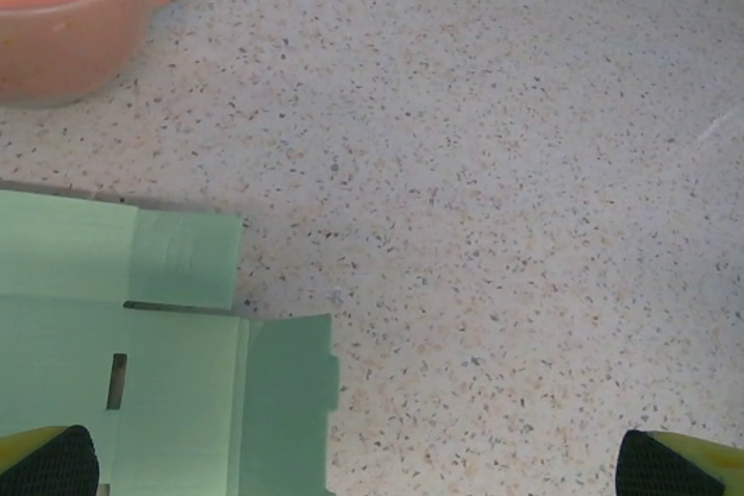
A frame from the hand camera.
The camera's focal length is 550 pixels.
<question>how much do i slide the jaws over and up or down so they're lined up on the orange cup
A. 106 millimeters left and 64 millimeters up B. 106 millimeters right and 64 millimeters up C. 106 millimeters left and 64 millimeters down D. 106 millimeters right and 64 millimeters down</question>
<answer>A</answer>
<question>How far should I advance the hand so its fingertips are level with the orange cup?
A. 116 millimeters B. 191 millimeters</question>
<answer>A</answer>
